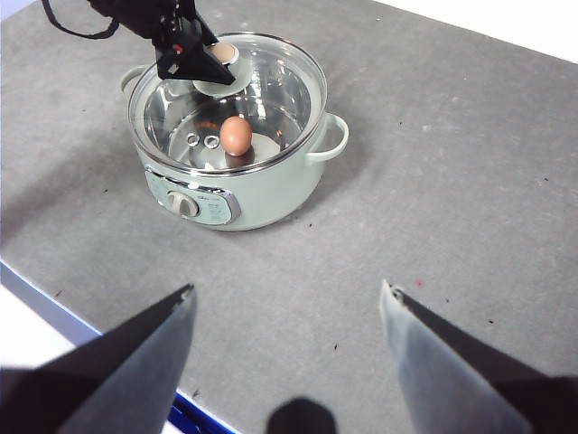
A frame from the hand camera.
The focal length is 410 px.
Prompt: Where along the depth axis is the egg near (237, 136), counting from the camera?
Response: About 0.516 m

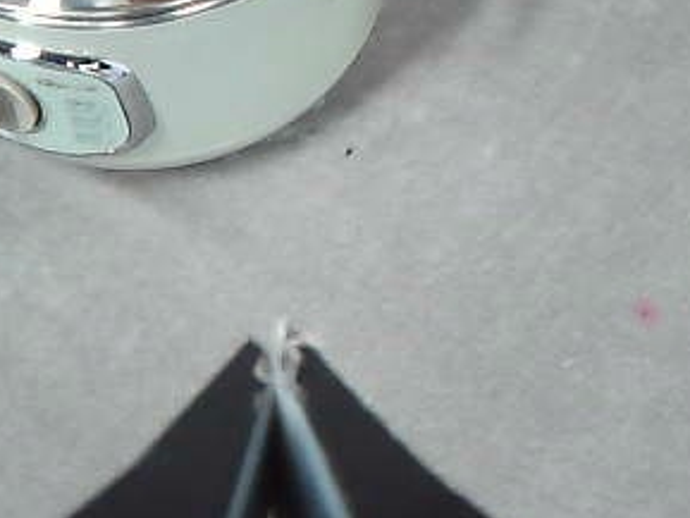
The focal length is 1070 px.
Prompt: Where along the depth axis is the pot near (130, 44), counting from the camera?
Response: About 0.416 m

